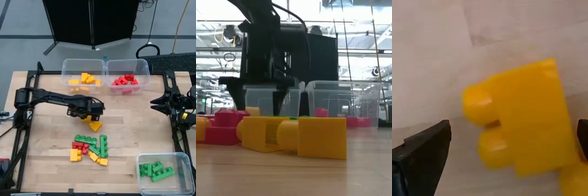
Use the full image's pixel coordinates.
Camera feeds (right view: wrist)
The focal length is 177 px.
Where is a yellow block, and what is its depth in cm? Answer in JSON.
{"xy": [528, 117], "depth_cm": 9.8}
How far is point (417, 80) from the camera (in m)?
0.129
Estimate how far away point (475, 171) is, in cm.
14.3
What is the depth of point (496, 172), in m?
0.142
